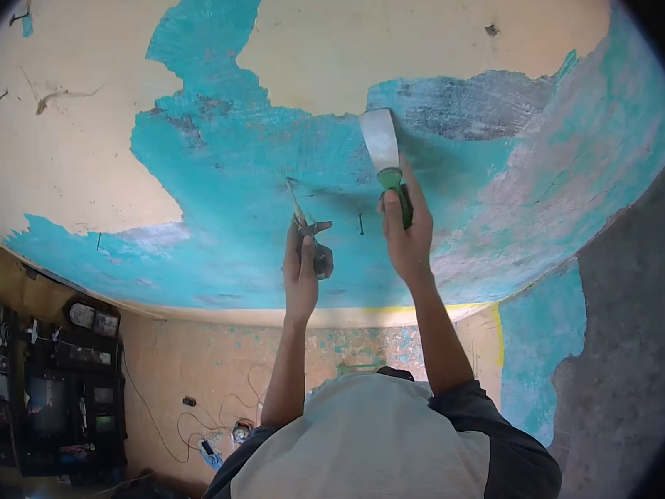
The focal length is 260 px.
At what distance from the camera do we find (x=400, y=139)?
31.8cm

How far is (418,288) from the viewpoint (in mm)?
347

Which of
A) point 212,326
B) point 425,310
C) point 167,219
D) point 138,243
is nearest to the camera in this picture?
point 425,310

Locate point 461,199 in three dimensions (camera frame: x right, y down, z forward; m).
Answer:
(0.248, -0.097, 0.442)

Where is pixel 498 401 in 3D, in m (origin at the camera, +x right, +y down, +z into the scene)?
(1.072, 0.939, 1.146)

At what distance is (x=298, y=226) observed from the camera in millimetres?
401

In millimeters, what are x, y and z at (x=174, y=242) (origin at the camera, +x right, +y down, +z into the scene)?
(-427, -21, 598)

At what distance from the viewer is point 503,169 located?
349 mm

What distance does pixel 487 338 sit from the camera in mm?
1449

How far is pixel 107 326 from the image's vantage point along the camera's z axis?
6.173 feet

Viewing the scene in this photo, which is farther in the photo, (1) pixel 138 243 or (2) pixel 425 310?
(1) pixel 138 243

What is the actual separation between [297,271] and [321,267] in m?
0.052

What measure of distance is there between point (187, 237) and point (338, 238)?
37.8 centimetres

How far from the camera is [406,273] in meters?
0.339

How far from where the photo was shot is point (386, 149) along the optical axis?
29.7 centimetres

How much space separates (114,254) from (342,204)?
31.28 inches

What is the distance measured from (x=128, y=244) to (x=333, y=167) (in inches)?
25.79

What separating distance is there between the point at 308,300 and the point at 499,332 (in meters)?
1.471

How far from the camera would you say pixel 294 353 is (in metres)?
0.388

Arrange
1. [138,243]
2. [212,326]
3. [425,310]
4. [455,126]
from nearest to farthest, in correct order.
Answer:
[455,126]
[425,310]
[138,243]
[212,326]

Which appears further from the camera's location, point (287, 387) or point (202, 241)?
point (202, 241)

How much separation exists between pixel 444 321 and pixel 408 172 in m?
0.228
